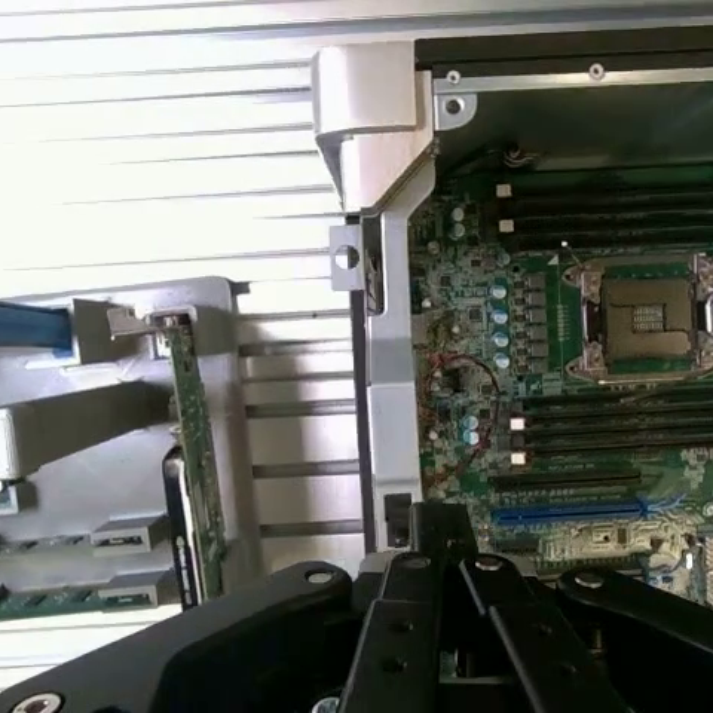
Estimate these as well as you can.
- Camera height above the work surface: 38.0 centimetres
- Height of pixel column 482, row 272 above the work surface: 2.2 centimetres
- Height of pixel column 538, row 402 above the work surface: 2.5 centimetres
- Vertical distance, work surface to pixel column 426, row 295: 2.1 centimetres
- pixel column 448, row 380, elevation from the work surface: 2.2 centimetres
